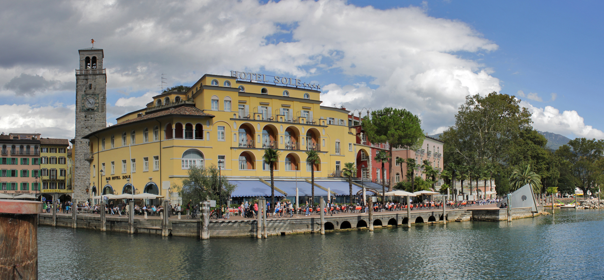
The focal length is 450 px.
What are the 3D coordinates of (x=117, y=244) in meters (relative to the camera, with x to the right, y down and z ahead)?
(-13.76, 7.80, 33.38)

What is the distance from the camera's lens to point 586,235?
39688 millimetres

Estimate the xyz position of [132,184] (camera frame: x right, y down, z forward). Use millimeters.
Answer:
(-19182, 4989, 50500)

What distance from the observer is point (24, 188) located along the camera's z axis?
79500 mm

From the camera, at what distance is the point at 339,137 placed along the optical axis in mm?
60719

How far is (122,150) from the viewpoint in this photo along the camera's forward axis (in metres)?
54.5

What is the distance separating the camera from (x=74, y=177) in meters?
76.1

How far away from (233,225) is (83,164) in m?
39.6

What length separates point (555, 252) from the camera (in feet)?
99.5

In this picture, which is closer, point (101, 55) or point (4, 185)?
point (101, 55)

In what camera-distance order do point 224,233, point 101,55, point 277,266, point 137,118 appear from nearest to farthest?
point 277,266
point 224,233
point 137,118
point 101,55

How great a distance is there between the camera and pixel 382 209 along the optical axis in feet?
156

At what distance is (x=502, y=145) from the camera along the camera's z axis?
235 feet

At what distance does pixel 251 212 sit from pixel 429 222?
21415 millimetres

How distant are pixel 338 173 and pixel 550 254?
3223cm

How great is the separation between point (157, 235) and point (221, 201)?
643 centimetres

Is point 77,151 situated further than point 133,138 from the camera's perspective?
Yes

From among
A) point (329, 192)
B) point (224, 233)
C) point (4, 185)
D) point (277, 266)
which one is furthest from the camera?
point (4, 185)

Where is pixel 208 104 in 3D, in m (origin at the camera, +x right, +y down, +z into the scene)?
(-10.72, -4.13, 51.47)

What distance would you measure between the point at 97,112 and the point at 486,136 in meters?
59.5

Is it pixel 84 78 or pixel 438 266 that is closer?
pixel 438 266

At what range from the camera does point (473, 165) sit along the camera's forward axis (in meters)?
69.5

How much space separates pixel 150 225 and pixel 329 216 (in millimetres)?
15573
